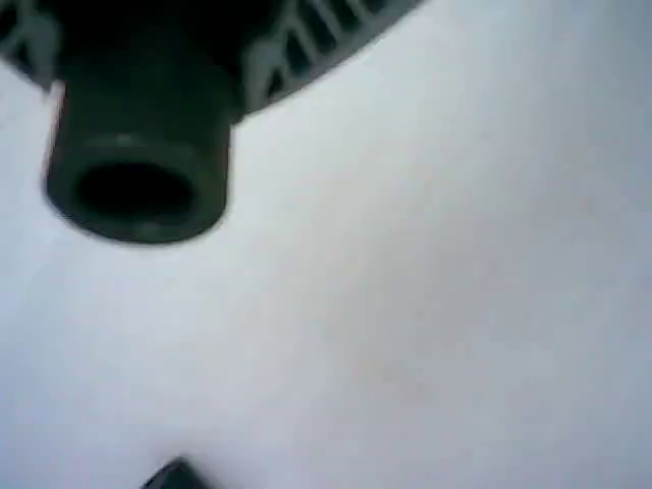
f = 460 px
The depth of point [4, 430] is 223 mm.
